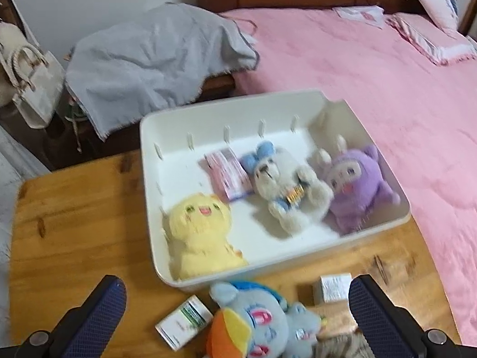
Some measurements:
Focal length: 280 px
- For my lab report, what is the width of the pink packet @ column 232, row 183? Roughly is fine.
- 5 cm
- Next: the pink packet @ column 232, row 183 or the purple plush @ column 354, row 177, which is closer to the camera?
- The purple plush
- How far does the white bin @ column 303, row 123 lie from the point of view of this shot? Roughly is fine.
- 47 cm
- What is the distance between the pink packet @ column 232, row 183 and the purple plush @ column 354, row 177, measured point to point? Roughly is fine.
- 17 cm
